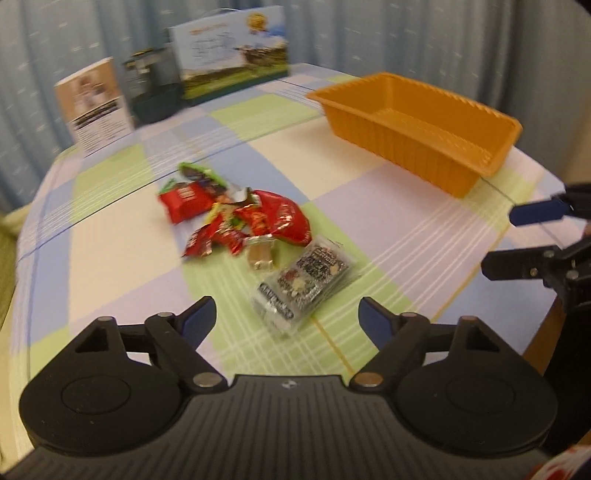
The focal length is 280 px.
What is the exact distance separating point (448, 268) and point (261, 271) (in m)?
0.17

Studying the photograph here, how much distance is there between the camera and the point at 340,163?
1.123ft

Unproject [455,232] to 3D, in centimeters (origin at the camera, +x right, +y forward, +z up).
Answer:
(17.1, 24.6, 0.2)

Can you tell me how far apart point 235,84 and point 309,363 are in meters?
0.62

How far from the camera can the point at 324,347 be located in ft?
0.61

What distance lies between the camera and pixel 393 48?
2.750 feet

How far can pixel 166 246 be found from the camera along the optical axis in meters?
0.27

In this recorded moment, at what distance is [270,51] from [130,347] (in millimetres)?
693

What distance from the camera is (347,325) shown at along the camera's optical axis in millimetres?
197

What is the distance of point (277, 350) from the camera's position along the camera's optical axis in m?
0.19

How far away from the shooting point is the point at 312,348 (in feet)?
0.62

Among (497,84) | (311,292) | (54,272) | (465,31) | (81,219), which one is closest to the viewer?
(311,292)

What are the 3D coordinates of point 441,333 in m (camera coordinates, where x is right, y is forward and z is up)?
(0.054, 0.082, -0.035)

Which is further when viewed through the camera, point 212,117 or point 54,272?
point 212,117

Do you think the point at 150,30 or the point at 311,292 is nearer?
the point at 311,292

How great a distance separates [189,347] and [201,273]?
0.18 m

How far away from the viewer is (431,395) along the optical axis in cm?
5.0

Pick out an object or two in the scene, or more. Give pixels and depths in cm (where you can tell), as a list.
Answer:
- checked tabletop [111,236]: 28.9 cm
- clear dark-printed pack [305,283]
